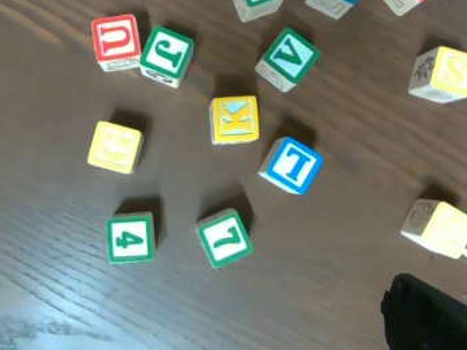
Which way, right or left, is the wrong direction to pan the camera to centre the green-lettered cube at pixel (x=130, y=232)?
Right
Measuring each object's horizontal distance from the right edge of the image, which is closer, the green-lettered cube at pixel (x=130, y=232) or the plain wooden cube at pixel (x=438, y=227)?
The plain wooden cube
After rotating the image 180 degrees, is the plain wooden cube at pixel (x=438, y=227) on the right or left of the yellow block at pixel (x=116, y=146)?
Left
